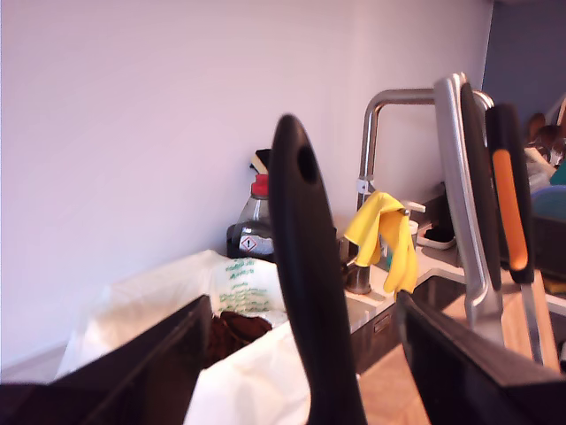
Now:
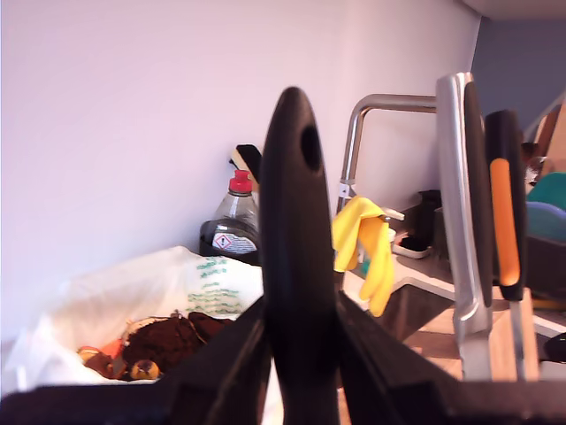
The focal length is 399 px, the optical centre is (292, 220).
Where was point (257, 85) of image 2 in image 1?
[272, 91]
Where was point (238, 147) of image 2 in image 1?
[257, 152]
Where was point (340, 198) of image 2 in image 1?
[360, 194]
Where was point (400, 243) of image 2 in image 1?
[424, 235]
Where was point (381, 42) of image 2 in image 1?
[392, 37]
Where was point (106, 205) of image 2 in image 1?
[139, 216]
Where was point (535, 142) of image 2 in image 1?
[558, 124]
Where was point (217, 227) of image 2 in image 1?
[243, 230]
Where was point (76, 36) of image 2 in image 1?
[102, 62]
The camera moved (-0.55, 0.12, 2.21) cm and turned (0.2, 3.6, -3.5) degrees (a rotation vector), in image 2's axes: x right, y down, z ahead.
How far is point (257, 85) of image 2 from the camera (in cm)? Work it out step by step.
In image 1: (272, 91)
Lens distortion: small
Without the rotation = (272, 91) rotated by (-0.2, -3.6, 3.5) degrees = (255, 90)
Shift in y = 90 - 85 = 5 px, too small to triangulate
Depth by eye ≈ 60.8 cm
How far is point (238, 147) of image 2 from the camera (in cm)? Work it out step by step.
In image 1: (257, 152)
Lens distortion: small
Without the rotation = (257, 152) rotated by (-0.2, -3.6, 3.5) degrees = (236, 150)
Shift in y = 150 - 147 = 3 px, too small to triangulate
Depth by eye ≈ 59.6 cm
